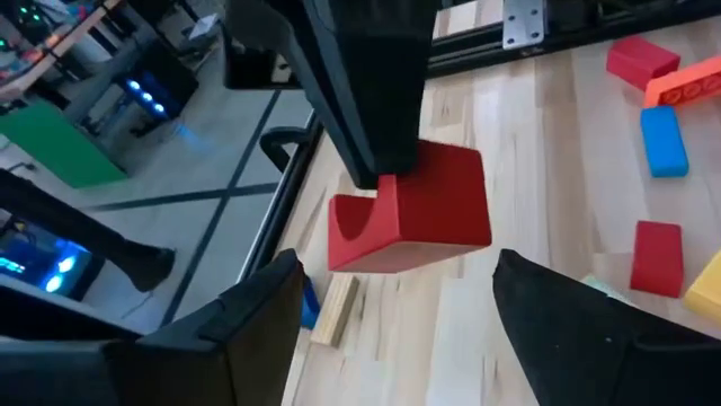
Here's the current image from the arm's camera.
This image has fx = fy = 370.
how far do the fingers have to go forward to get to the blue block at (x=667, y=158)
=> About 21.5cm
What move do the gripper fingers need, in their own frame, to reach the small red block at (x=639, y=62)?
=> 27.0cm right, 6.7cm up and 30.1cm forward
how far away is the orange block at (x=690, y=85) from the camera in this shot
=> About 33.6cm
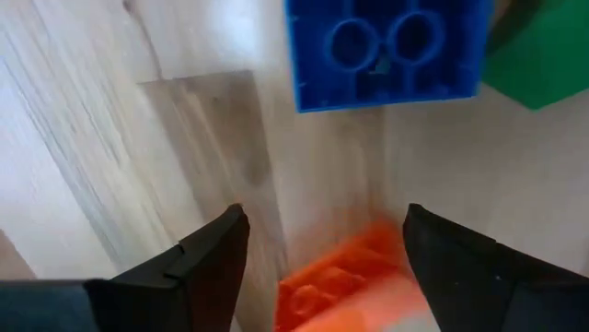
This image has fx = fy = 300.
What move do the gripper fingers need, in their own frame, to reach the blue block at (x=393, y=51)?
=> 1.4cm right, 5.7cm up and 1.7cm back
